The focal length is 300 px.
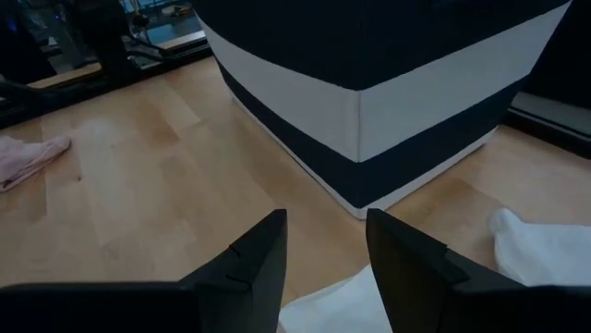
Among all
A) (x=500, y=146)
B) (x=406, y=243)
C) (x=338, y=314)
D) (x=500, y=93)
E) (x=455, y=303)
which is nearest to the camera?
(x=455, y=303)

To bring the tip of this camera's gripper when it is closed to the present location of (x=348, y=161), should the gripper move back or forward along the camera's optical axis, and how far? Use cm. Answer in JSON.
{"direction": "forward", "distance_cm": 12.7}

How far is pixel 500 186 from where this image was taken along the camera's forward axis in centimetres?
31.2

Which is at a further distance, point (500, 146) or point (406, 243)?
point (500, 146)

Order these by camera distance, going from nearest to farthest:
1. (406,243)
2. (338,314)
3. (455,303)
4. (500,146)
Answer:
1. (455,303)
2. (406,243)
3. (338,314)
4. (500,146)

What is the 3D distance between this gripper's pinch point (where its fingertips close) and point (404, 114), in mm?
138

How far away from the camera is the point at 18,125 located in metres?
0.51

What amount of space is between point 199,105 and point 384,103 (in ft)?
1.24

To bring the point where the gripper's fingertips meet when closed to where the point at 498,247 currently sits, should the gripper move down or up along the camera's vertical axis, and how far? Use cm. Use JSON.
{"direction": "down", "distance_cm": 4.6}

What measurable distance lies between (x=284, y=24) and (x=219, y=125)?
0.27 metres

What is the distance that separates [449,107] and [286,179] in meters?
0.18

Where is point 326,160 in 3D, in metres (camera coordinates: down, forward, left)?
(-0.007, 0.275, -0.022)

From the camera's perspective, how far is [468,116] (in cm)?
27.8

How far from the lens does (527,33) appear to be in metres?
0.25

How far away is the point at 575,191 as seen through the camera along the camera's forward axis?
0.30 metres

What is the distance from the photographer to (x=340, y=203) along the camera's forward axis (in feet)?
1.02

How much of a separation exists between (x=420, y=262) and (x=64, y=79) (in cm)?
74.5

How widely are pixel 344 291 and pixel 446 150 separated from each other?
169 millimetres

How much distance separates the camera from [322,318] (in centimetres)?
22.2

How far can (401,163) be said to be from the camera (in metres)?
0.26

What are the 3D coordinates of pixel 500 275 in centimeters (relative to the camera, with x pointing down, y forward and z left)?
(2.2, 6.2, -4.1)

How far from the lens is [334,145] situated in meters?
0.24

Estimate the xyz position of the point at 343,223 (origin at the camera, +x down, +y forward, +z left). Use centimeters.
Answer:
(5.4, 29.6, -4.0)

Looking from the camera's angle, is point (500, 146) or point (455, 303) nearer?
point (455, 303)

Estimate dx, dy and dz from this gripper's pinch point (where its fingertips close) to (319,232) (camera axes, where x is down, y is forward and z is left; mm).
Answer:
(44, 182, -7)

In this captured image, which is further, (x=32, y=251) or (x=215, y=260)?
(x=32, y=251)

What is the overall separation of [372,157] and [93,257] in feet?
0.92
